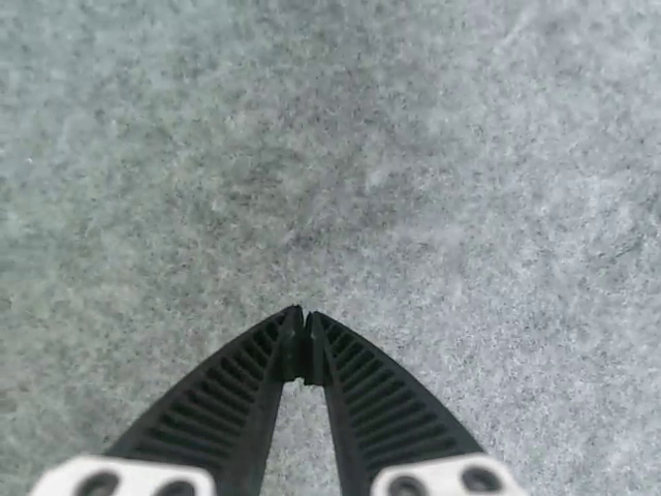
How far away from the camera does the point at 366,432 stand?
88 mm

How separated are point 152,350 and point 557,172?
0.15m

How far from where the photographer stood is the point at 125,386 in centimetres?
15.3

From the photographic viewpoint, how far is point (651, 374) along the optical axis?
0.584 feet

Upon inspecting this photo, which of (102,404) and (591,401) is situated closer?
(102,404)

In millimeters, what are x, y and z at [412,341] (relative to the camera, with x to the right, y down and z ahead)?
(30, 34, 164)

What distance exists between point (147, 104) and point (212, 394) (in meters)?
0.09

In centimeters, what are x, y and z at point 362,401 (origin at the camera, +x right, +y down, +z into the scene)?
(0.7, 3.2, 9.5)

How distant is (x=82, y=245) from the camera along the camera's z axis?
0.480ft

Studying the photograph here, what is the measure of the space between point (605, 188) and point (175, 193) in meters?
0.15

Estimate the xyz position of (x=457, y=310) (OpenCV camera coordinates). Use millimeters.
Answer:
(46, 24, 165)

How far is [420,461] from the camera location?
80 mm

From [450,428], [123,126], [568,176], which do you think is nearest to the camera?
[450,428]

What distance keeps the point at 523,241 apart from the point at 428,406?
0.10 metres

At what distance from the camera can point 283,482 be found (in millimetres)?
162

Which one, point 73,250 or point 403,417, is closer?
point 403,417

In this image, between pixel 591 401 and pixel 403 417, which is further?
pixel 591 401

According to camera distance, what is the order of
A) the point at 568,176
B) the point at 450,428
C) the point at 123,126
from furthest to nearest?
1. the point at 568,176
2. the point at 123,126
3. the point at 450,428

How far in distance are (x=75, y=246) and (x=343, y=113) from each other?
0.310 feet

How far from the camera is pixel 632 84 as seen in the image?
0.17 meters

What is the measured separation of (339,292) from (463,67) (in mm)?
87

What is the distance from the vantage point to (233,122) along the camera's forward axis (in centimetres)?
15.0

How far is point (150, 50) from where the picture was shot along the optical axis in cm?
14.4
